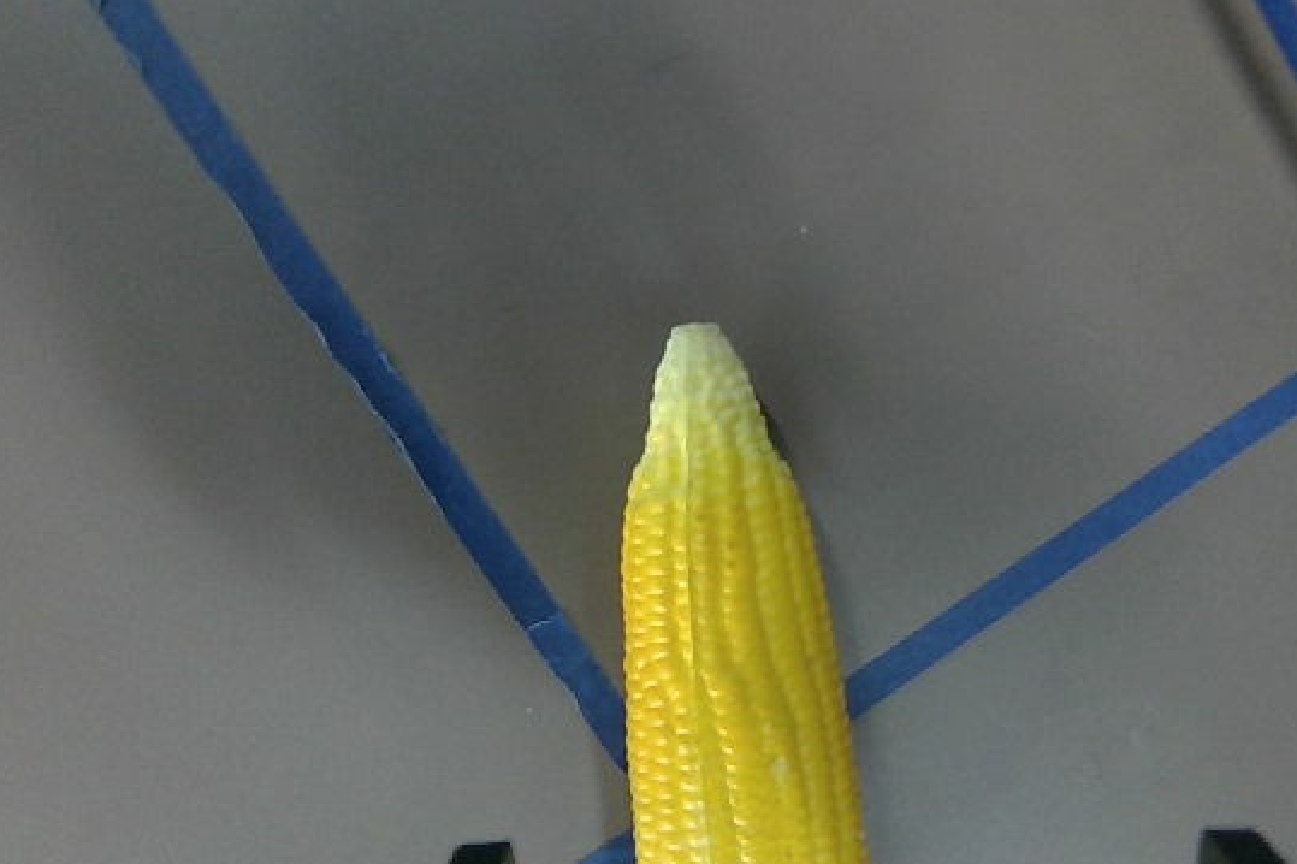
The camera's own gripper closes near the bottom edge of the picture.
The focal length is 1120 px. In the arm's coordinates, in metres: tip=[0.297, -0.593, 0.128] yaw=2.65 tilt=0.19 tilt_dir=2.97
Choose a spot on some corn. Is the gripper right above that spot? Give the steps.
Corn: at (747, 807)
Where the gripper would land: (767, 727)
Offset right in the image: about -0.005 m
Offset up in the image: about -0.015 m
Image right, in the arm's axes = (cos(yaw), sin(yaw)) = (cos(2.65), sin(2.65)) = (-0.882, 0.472)
Image up, in the arm's axes = (-sin(yaw), cos(yaw)) = (-0.472, -0.882)
Move = offset right * image right + offset up * image up = -0.005 * (-0.882, 0.472) + (-0.015) * (-0.472, -0.882) = (0.011, 0.011) m
New position = tip + move = (0.297, -0.593) + (0.011, 0.011) = (0.308, -0.582) m
Length of the move = sqrt(0.011^2 + 0.011^2) = 0.016 m
Lined up (within 0.02 m)? 0.016 < 0.02, so yes
